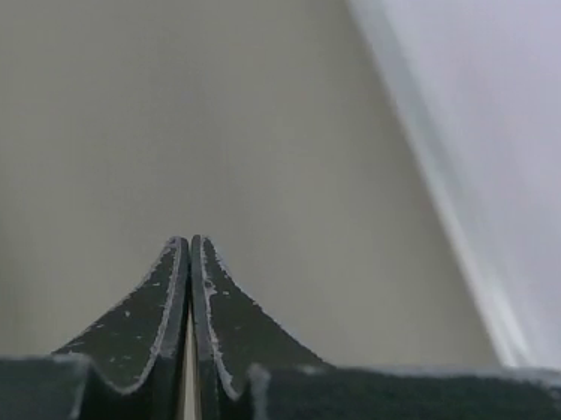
distance camera pixel (x=181, y=51)
(Unit: centimetres) Answer: 41.8 cm
I need to know: is pixel (x=54, y=251) over 25 cm from the camera? Yes or no? Answer: yes
Depth to pixel (x=516, y=21), please. (Unit: centimetres) Answer: 39.9 cm
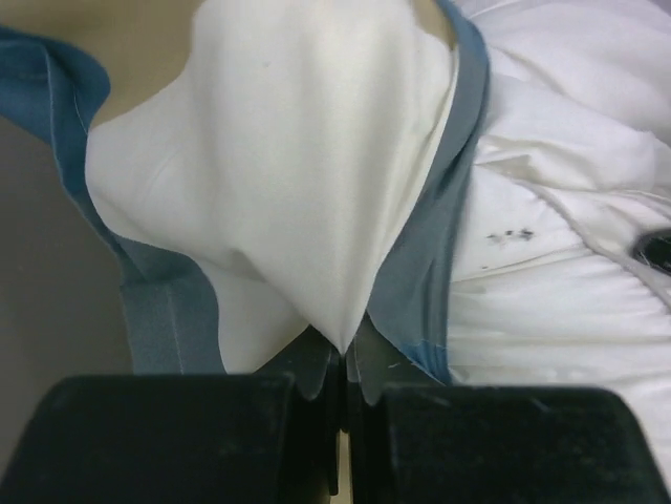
distance camera pixel (x=529, y=350)
(Unit: centimetres) Answer: 16.8 cm
I need to know: is pixel (x=614, y=286) over 8.1 cm from the camera? Yes or no? Answer: yes
Depth to pixel (x=33, y=259), please. (Unit: centimetres) Answer: 36.1 cm
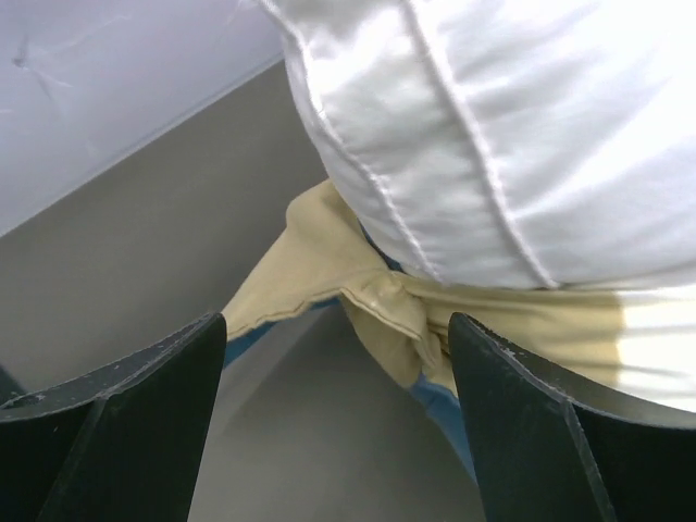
distance camera pixel (x=162, y=396)
(Unit: centimetres) Answer: 9.6 cm
I need to know: is pixel (x=578, y=376) over 18 cm from the camera? Yes or no? Answer: no
Depth to pixel (x=197, y=274), please. (Unit: centimetres) Answer: 44.6 cm
